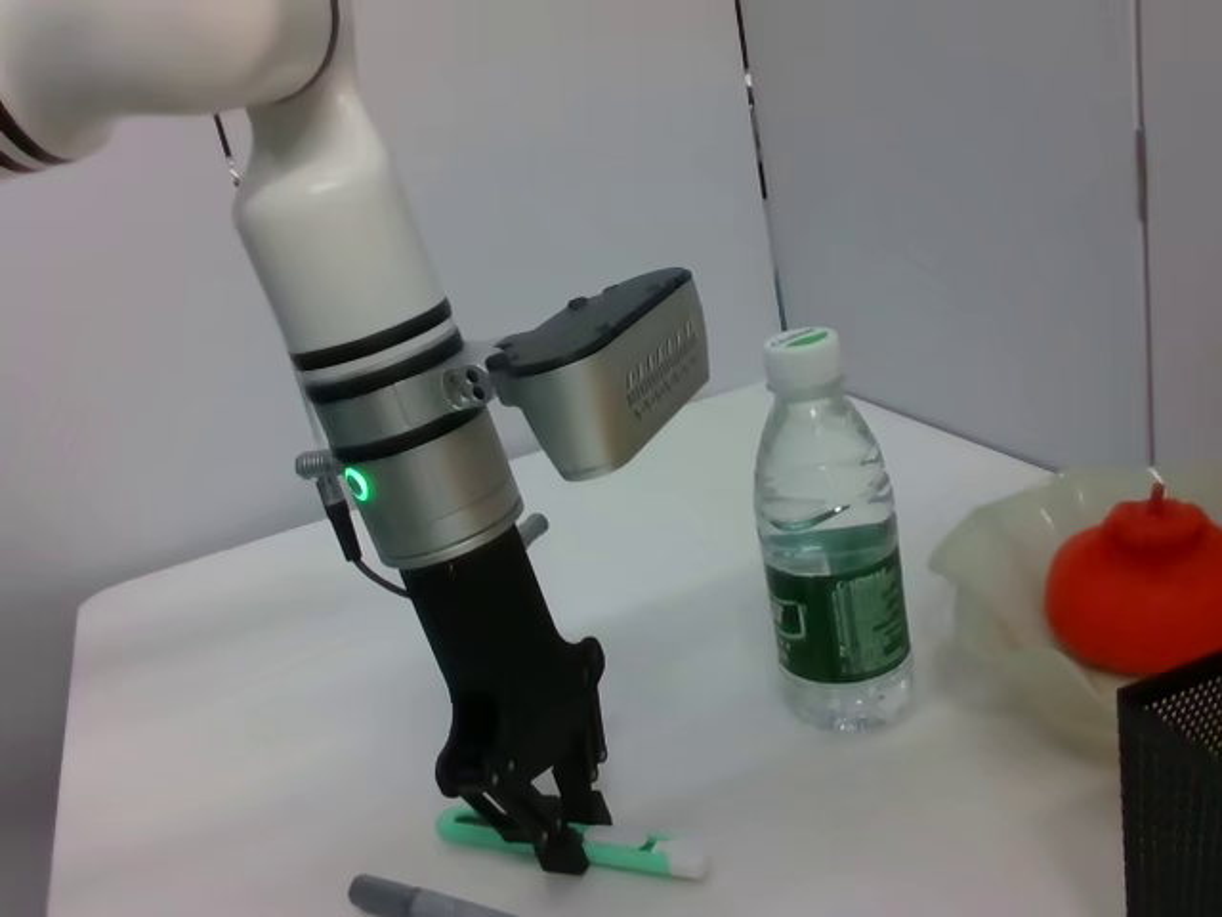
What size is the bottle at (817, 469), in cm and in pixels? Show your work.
Real size ≈ 17.8 cm
Endpoints: (796, 328), (858, 728)
Size in pixels = sqrt((858 - 796)^2 + (728 - 328)^2) = 405 px
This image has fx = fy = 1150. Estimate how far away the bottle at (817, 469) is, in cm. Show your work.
Depth = focal length * real size / size in pixels = 1150 * 17.8 / 405 = 50.5 cm
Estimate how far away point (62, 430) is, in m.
0.818
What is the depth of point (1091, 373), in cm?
67.1
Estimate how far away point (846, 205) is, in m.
0.854
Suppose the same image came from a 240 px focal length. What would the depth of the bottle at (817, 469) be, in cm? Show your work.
Depth = focal length * real size / size in pixels = 240 * 17.8 / 405 = 10.5 cm
